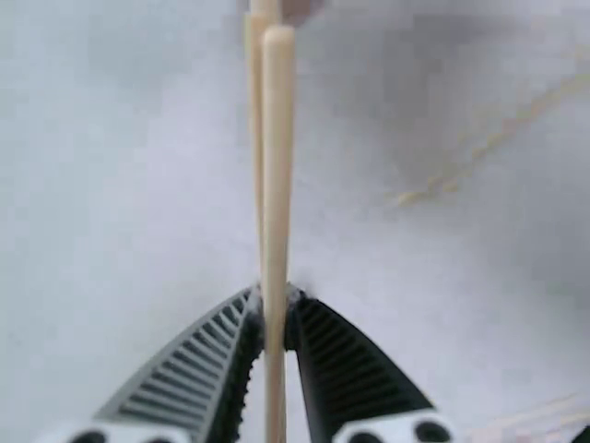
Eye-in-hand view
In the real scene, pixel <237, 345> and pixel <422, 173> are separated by 15.3 cm, point to point.
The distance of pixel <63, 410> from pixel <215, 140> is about 24.3 cm.
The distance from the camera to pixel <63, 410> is 32.1 cm.
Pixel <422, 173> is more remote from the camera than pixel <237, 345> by 11.5 cm.
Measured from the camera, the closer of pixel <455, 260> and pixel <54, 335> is pixel <455, 260>.
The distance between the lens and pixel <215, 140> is 24.7 cm.
